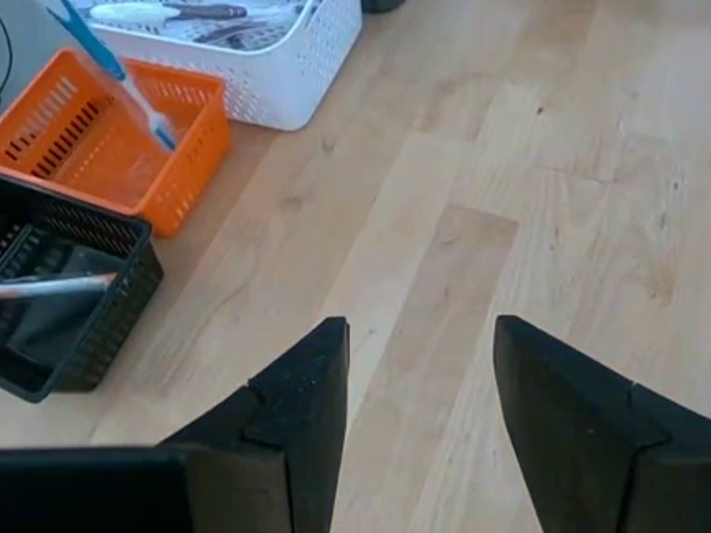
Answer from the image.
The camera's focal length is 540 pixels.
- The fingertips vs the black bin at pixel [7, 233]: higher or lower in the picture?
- In the picture, the fingertips appear lower than the black bin at pixel [7, 233].
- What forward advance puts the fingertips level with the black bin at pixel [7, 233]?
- I'd say 25.7 centimetres.
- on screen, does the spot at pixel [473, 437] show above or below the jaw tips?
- In the picture, the spot at pixel [473, 437] is below the jaw tips.
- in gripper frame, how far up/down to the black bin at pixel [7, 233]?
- Move 6.7 centimetres down.
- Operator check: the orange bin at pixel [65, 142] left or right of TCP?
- I'm going with left.
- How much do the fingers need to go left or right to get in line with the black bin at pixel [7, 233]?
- Estimate: 26.7 centimetres left.
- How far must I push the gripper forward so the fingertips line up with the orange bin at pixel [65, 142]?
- Roughly 31.7 centimetres ahead of the tips.
